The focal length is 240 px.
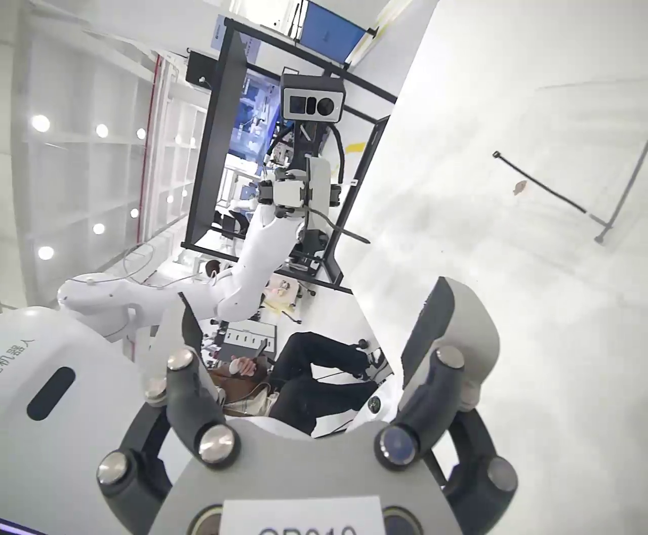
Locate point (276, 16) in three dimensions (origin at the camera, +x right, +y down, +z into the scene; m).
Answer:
(-0.547, -2.800, 2.810)

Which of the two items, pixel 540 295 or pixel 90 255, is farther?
pixel 90 255

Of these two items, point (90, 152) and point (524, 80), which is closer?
point (524, 80)

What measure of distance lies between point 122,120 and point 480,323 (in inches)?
139.71

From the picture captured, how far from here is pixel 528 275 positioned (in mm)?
199

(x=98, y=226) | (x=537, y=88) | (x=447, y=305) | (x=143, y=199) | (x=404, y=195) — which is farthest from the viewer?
(x=143, y=199)

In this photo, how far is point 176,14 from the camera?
1785mm

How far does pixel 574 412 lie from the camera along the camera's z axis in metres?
0.141

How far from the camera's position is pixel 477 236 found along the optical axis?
0.261 metres

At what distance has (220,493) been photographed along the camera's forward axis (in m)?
0.051

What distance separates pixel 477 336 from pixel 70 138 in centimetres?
303.6

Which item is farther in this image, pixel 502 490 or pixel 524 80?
pixel 524 80

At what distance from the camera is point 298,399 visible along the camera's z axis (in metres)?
0.769

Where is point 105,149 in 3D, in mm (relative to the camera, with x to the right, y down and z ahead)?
(-2199, -1044, 2386)

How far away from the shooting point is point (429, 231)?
0.335 metres

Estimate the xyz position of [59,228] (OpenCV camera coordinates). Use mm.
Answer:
(-2366, -221, 2072)

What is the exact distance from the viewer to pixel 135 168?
9.596ft

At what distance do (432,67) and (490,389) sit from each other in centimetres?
50.7

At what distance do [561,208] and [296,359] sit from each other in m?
0.886

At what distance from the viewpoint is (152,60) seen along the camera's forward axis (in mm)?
2574

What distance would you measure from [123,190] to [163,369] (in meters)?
3.656

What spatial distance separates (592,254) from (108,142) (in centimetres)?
343.0

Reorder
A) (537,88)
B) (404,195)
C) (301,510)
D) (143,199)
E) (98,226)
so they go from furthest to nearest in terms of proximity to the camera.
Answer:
(143,199), (98,226), (404,195), (537,88), (301,510)
